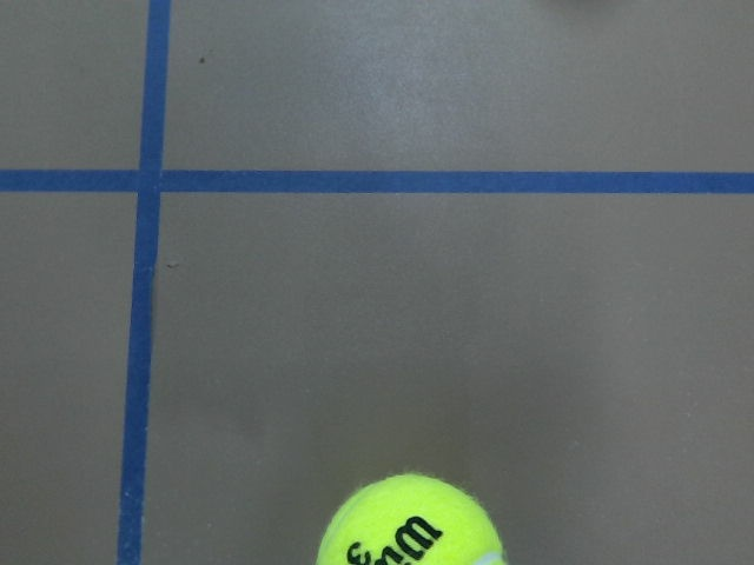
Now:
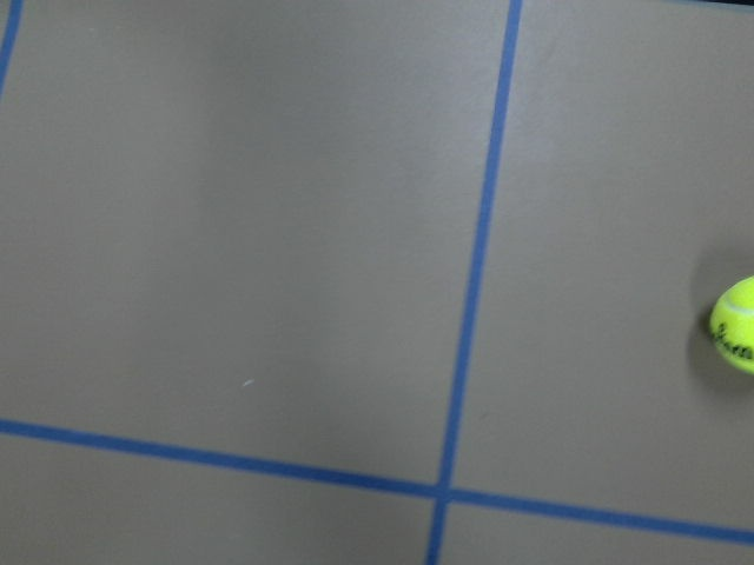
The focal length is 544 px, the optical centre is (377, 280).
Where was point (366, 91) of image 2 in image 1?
out of view
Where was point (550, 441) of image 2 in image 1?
[298, 99]
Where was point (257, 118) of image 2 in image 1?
out of view
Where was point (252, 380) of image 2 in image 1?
out of view
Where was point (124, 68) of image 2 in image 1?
out of view
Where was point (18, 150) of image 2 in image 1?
out of view
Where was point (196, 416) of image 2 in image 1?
out of view
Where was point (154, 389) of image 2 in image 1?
out of view
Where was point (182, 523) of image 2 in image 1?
out of view
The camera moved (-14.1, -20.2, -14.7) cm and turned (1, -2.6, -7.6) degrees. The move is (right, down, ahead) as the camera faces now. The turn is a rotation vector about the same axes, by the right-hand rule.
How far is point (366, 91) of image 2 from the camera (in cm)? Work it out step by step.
Match in image 1: out of view, so can't triangulate
Depth ≈ 43.2 cm
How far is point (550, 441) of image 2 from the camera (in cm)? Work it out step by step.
Match in image 1: (298, 99)
Lens distortion: small
Without the rotation = (298, 99) rotated by (-1, 2.6, 7.6) degrees = (347, 103)
Disparity in y = 103 − 441 = -338 px
Pixels from centre = 103 − 280 = -177 px
Depth = (focal length × move down − pixels from centre × move ahead) / disparity = (544 × (-20.2) − (-177) × (-14.7)) / (-338) = (-10988.8 − 2601.9) / (-338) = -13590.7 / (-338) = 40.2 cm
